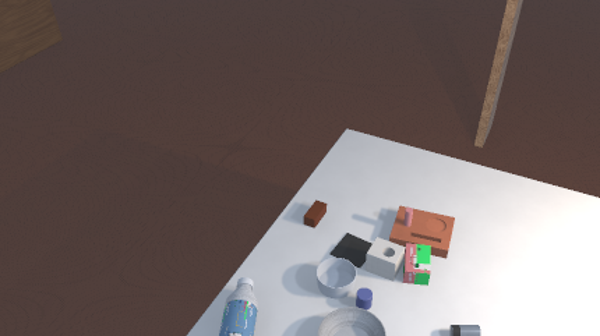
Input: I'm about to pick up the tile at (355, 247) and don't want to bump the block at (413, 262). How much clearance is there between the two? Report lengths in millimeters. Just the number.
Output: 59
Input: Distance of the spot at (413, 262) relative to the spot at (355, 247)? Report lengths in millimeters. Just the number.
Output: 136
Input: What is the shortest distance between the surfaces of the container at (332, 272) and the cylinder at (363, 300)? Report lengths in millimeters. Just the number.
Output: 18
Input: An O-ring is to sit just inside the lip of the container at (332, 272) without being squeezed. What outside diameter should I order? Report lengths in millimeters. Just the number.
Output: 74
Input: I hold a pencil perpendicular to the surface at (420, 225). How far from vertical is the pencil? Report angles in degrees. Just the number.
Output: 1
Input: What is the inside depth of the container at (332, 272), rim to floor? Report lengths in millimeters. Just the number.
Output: 30
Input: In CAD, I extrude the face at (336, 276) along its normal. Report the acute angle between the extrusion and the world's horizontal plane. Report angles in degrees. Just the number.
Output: 88
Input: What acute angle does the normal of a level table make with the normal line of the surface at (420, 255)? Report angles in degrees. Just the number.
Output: 1
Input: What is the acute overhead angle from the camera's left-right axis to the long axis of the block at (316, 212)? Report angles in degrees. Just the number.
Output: 62
